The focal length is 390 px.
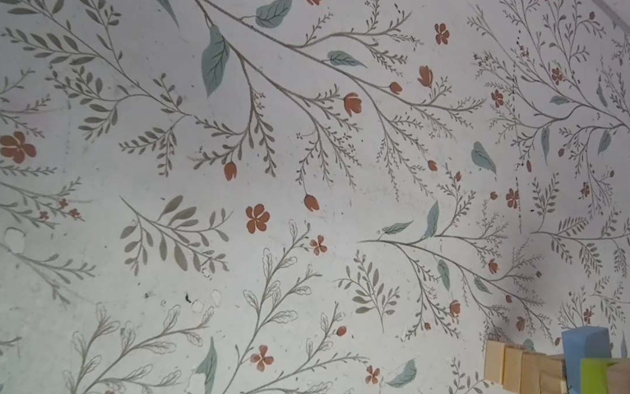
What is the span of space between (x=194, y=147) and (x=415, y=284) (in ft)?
0.594

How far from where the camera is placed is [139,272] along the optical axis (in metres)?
0.202

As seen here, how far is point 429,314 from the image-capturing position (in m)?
0.295

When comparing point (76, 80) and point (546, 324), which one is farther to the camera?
point (546, 324)

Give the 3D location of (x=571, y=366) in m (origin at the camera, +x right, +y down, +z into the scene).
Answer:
(0.169, 0.106, 0.264)

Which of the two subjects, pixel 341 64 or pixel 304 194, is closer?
pixel 304 194

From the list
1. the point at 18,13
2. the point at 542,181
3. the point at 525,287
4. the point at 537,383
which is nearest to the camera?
the point at 18,13

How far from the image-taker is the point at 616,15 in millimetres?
469

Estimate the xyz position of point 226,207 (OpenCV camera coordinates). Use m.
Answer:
(-0.054, 0.006, 0.231)

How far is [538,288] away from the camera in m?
0.358

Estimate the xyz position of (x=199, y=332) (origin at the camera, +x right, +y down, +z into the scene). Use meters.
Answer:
(-0.067, 0.072, 0.213)

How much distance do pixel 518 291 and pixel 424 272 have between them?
0.351ft

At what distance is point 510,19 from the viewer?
38.0 centimetres

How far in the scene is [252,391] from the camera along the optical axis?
0.731 feet

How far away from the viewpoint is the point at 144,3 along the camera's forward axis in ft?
0.736

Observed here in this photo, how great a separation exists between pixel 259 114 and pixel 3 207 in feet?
0.471

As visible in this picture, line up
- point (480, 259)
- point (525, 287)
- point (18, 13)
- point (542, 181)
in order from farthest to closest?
point (542, 181) > point (525, 287) > point (480, 259) > point (18, 13)

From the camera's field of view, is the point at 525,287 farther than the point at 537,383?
Yes

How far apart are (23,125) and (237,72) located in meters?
0.118

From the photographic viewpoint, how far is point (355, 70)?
29.0 centimetres

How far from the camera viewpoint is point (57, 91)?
0.197 meters

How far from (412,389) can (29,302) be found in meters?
0.246
